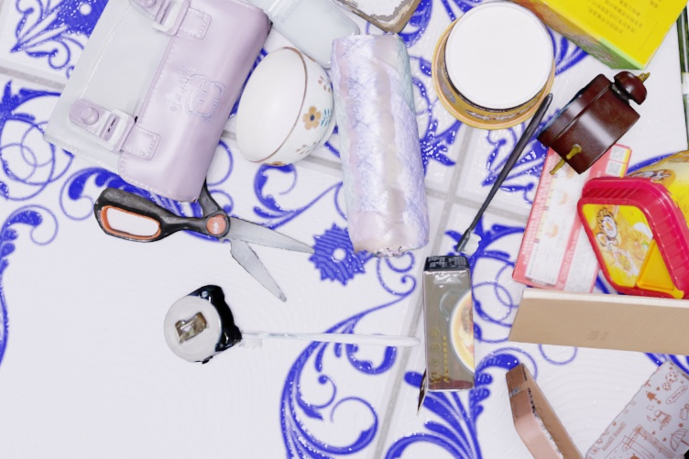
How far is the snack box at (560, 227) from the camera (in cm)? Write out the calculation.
Edges: (614, 145), (572, 292)
Physical span ≈ 14.5 cm
Span in pixels = √((614 − 572)² + (292 − 145)²) = 153 px
Focal length ≈ 840 px
Depth = focal length × physical span / span in pixels = 840 × 14.5 / 153 = 79.6 cm
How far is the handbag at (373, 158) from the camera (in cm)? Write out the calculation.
Edges: (367, 35), (391, 256)
Physical span ≈ 20.2 cm
Span in pixels = √((391 − 367)² + (256 − 35)²) = 222 px
Depth = focal length × physical span / span in pixels = 840 × 20.2 / 222 = 76.4 cm
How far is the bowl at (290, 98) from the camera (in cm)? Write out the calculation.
Edges: (284, 46), (283, 165)
Physical span ≈ 11.3 cm
Span in pixels = √((284 − 283)² + (165 − 46)²) = 119 px
Depth = focal length × physical span / span in pixels = 840 × 11.3 / 119 = 79.8 cm
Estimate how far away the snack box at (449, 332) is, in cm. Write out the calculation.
Edges: (452, 254), (447, 390)
Physical span ≈ 12.4 cm
Span in pixels = √((452 − 447)² + (390 − 254)²) = 136 px
Depth = focal length × physical span / span in pixels = 840 × 12.4 / 136 = 76.6 cm
